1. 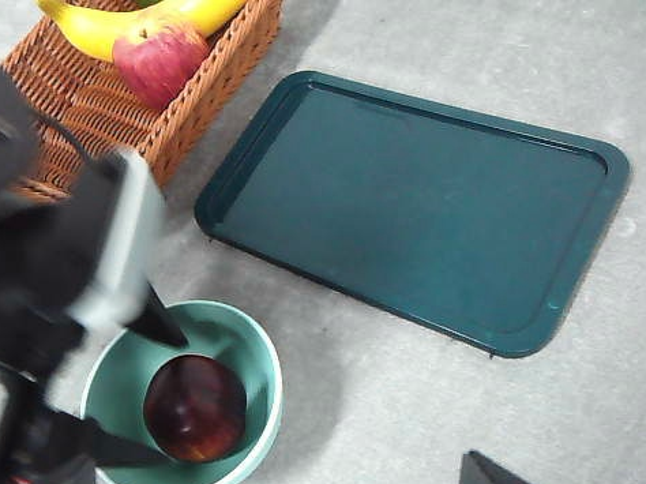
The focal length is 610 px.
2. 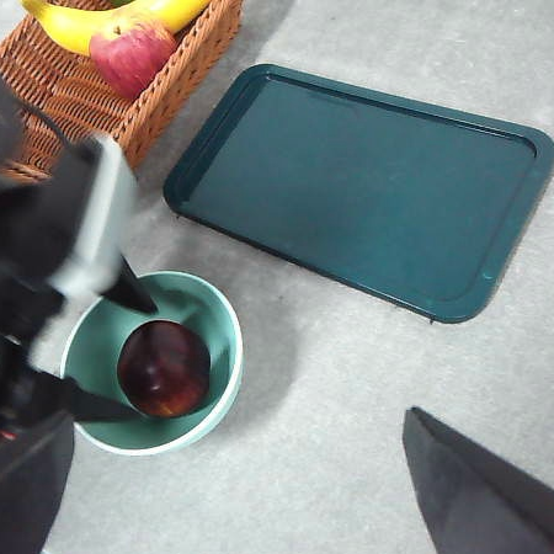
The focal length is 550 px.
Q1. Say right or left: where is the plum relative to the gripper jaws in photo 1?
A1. left

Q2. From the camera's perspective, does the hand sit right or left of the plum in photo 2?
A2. right

